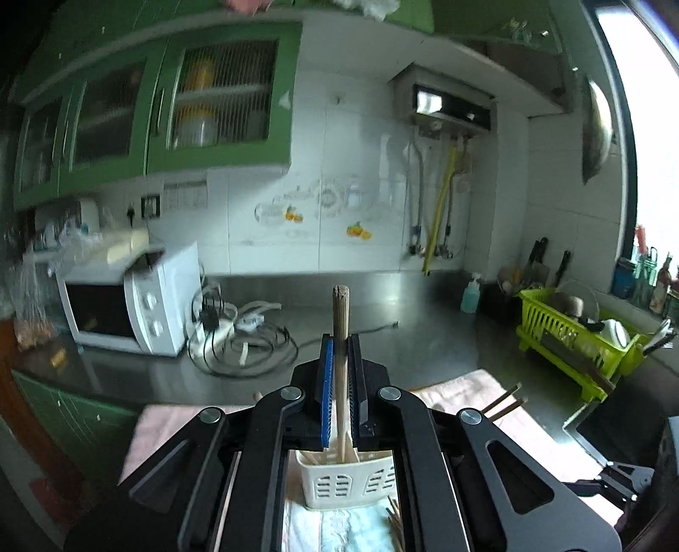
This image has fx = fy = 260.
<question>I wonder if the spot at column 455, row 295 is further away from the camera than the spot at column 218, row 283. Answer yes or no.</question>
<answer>Yes.</answer>
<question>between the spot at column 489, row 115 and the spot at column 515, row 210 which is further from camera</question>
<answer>The spot at column 515, row 210.</answer>
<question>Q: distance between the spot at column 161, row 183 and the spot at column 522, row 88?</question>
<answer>130.3 cm.</answer>
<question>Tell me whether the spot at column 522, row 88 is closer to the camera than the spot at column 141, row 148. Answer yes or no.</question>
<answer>No.</answer>
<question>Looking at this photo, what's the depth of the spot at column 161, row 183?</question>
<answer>73.0 cm.</answer>
